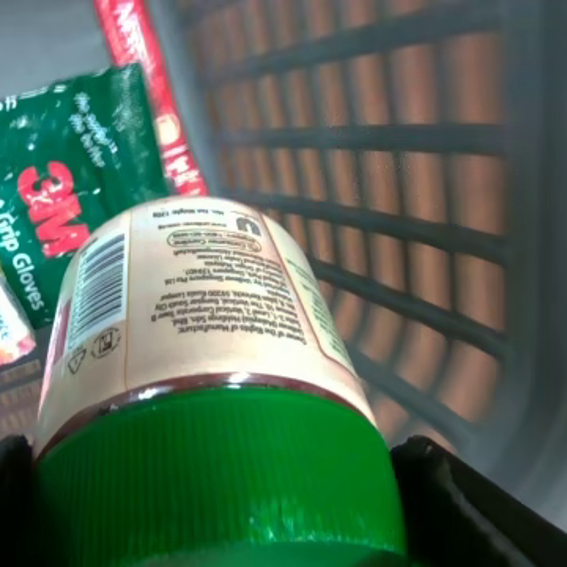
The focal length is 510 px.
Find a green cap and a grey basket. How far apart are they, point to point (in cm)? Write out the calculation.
Green cap: at (216, 478), depth ≈ 6.5 cm
Grey basket: at (410, 123), depth ≈ 17.7 cm
Gap across the image ≈ 10.5 cm
Depth gap = 17.7 − 6.5 = 11.2 cm
Distance = √(gap across the image² + depth gap²) = √(10.5² + 11.2²) = 15.4 cm
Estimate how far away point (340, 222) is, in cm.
23.6
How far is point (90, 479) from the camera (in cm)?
6.9
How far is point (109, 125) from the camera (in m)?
0.293
